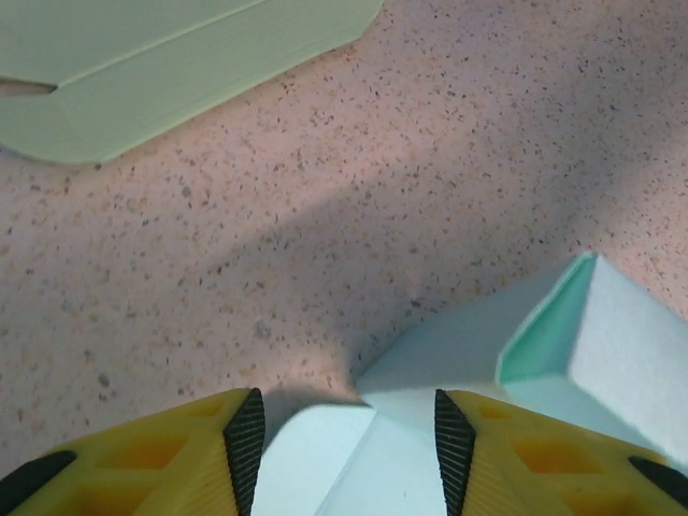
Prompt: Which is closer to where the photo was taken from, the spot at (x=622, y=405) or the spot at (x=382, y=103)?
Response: the spot at (x=622, y=405)

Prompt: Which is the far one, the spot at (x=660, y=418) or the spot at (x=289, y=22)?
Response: the spot at (x=289, y=22)

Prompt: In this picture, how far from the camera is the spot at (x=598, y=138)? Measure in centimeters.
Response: 25.3 centimetres

